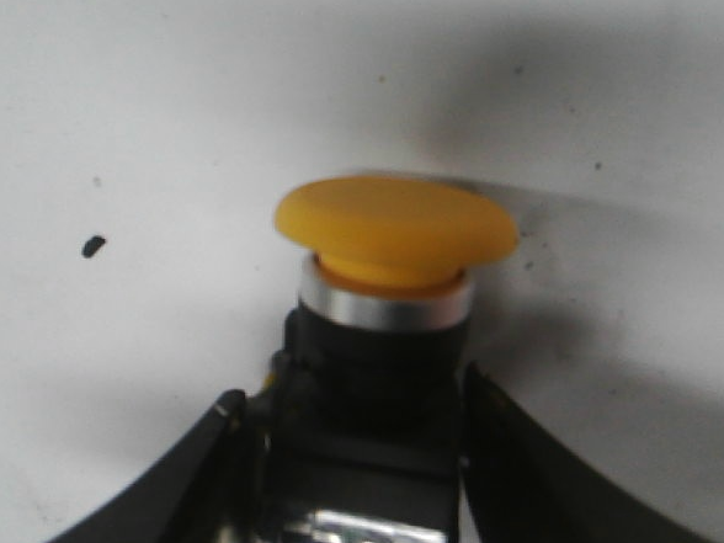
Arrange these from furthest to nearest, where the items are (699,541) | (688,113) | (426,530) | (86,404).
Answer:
1. (86,404)
2. (688,113)
3. (426,530)
4. (699,541)

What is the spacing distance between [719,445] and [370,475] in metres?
0.08

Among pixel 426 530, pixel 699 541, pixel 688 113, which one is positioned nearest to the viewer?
pixel 699 541

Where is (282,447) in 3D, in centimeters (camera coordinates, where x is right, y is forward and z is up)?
(-1.3, 9.8, -2.8)

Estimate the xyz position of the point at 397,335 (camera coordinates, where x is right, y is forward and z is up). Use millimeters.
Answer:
(5, 95, -10)

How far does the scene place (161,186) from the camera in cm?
12.9

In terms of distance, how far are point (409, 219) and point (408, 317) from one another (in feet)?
0.05

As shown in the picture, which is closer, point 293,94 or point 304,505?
point 304,505

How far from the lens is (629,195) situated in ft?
0.40

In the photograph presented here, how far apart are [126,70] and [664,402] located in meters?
0.13

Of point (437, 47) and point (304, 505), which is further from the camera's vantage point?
point (437, 47)

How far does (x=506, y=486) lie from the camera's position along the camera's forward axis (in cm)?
9.0

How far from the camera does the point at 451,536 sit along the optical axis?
9.6cm

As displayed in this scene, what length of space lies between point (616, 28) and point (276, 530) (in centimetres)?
10.6

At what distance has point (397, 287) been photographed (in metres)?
0.10

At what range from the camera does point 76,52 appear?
0.12 meters

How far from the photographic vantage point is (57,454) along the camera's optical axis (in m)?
0.15

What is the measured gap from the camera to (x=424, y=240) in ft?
0.30

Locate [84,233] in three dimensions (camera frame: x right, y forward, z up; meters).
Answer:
(-0.062, 0.134, 0.008)

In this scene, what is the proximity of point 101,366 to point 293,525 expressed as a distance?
7.0 centimetres

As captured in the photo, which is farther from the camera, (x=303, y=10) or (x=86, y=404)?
(x=86, y=404)

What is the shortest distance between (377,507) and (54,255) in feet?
0.30

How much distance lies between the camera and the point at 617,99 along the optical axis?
117 millimetres
